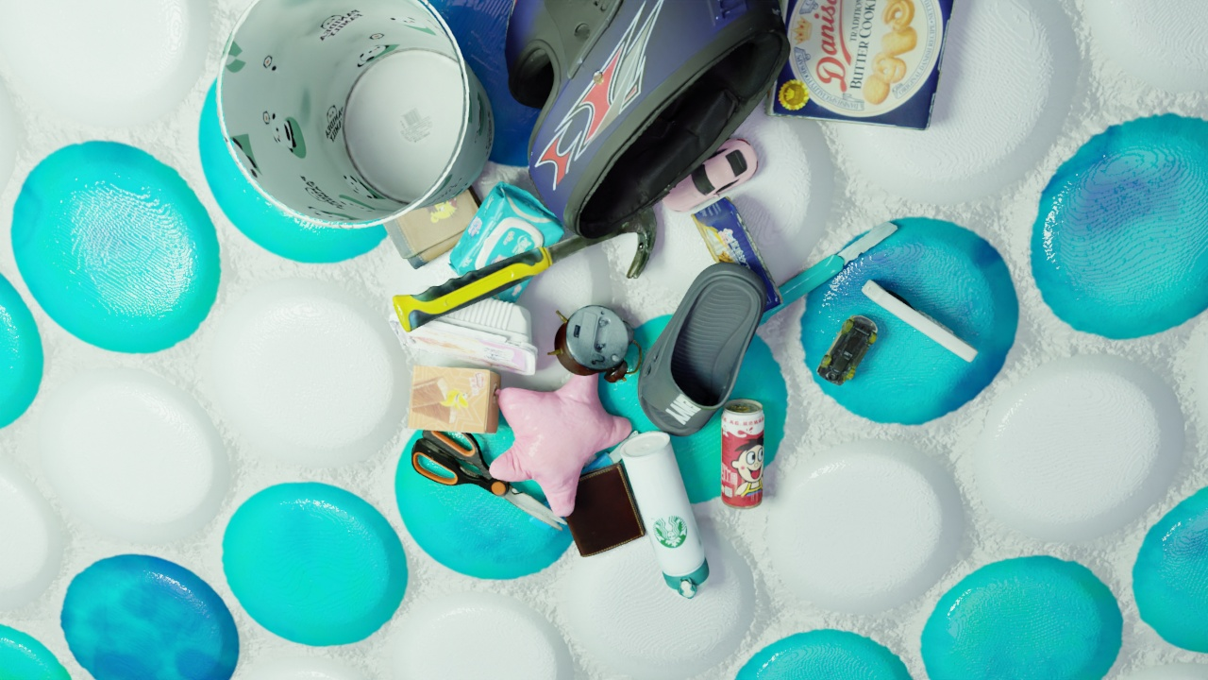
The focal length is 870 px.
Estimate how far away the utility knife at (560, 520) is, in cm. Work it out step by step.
Edge pixels: (521, 508), (638, 432)
True size parallel to the image plane ≈ 18.5 cm
Apparent size = √((638 − 521)² + (508 − 432)²) = 140 px
Depth = focal length × true size / apparent size = 870 × 18.5 / 140 = 115.0 cm
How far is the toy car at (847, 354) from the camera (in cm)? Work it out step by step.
Edge pixels: (868, 317), (829, 382)
True size parallel to the image plane ≈ 9.2 cm
Apparent size = √((868 − 829)² + (382 − 317)²) = 76 px
Depth = focal length × true size / apparent size = 870 × 9.2 / 76 = 105.3 cm
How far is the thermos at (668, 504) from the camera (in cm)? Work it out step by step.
Edge pixels: (640, 433), (692, 598)
True size parallel to the image plane ≈ 22.5 cm
Apparent size = √((692 − 640)² + (598 − 433)²) = 173 px
Depth = focal length × true size / apparent size = 870 × 22.5 / 173 = 113.2 cm
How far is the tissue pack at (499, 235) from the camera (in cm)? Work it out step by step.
Edge pixels: (521, 188), (458, 275)
True size parallel to the image plane ≈ 12.7 cm
Apparent size = √((521 − 458)² + (275 − 188)²) = 107 px
Depth = focal length × true size / apparent size = 870 × 12.7 / 107 = 103.3 cm
